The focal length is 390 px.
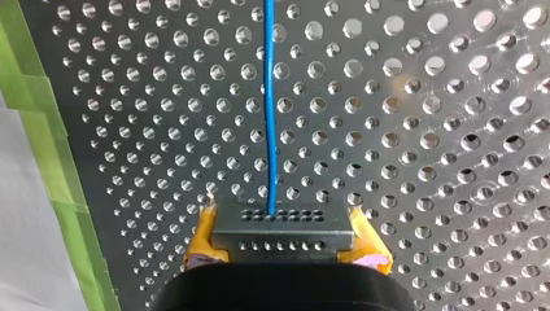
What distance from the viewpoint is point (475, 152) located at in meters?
0.208

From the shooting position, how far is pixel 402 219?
0.240 m

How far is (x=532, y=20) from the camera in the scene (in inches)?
6.83

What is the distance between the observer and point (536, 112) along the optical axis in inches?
7.47

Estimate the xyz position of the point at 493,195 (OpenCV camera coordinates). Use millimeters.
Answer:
(119, 16, 215)

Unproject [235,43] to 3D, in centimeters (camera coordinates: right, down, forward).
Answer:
(-2.3, -7.0, 22.1)

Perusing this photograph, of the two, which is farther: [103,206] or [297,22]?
[103,206]

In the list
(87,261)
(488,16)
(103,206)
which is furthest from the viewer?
(87,261)

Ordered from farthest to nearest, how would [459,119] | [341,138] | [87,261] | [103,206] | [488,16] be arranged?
[87,261] > [103,206] > [341,138] > [459,119] > [488,16]

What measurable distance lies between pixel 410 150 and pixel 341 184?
0.047 metres

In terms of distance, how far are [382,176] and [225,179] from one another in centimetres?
10.5

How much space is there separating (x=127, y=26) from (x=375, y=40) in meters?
0.147

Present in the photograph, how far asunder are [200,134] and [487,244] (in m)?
0.188

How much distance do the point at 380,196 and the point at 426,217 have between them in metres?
0.029

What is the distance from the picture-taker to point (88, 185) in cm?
31.3

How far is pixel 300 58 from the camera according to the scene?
0.214 meters

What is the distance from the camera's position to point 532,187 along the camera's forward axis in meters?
0.207

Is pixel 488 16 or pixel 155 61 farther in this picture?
pixel 155 61

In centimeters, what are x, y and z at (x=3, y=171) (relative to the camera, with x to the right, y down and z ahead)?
(-24.2, 0.5, 34.7)

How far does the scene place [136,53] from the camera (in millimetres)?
244

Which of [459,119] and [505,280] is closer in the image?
[459,119]

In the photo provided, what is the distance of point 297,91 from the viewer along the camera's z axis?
223 mm

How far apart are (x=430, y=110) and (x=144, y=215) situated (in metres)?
0.222
